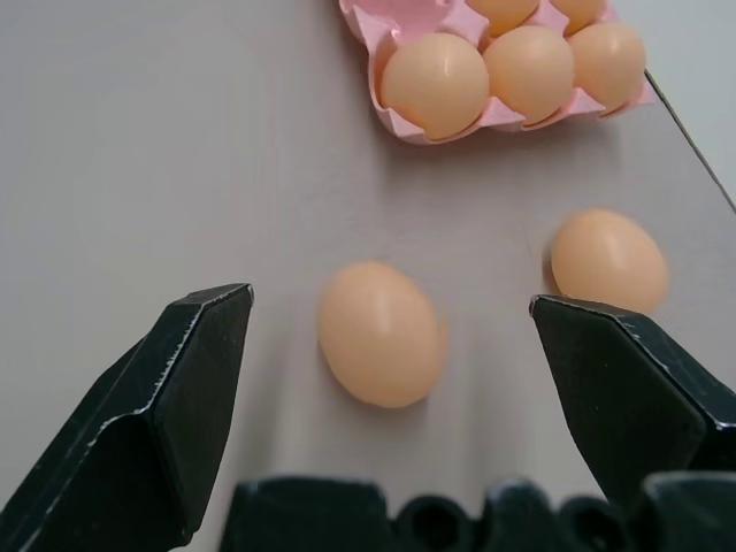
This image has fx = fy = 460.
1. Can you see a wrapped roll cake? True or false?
false
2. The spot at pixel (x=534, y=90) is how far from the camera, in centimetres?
18.2 centimetres
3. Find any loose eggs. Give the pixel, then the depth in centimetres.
(x=382, y=334), 12.6 centimetres
